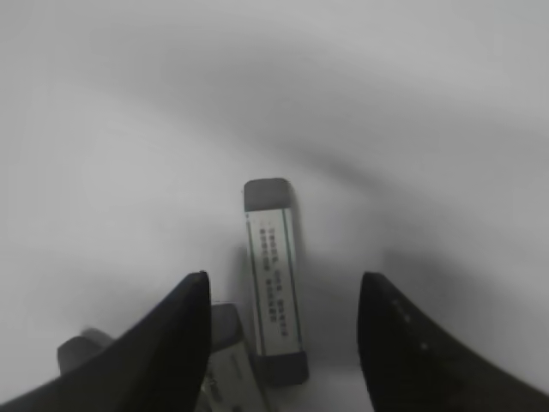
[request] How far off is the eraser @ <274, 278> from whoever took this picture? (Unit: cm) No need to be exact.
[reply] 14 cm.
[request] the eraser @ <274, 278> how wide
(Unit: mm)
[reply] 15 mm.
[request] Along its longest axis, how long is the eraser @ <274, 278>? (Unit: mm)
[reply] 70 mm.
